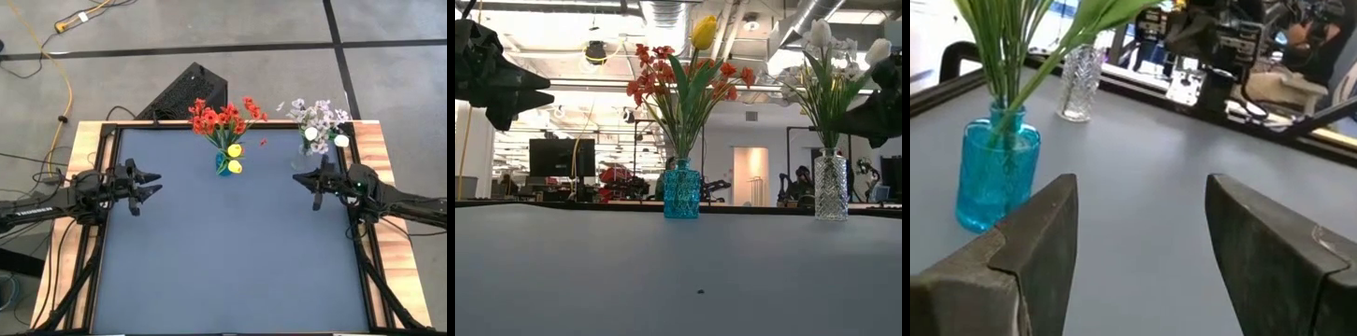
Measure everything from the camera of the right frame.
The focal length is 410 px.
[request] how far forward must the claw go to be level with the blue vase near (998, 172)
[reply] around 7.9 inches
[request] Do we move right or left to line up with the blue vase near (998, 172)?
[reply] left
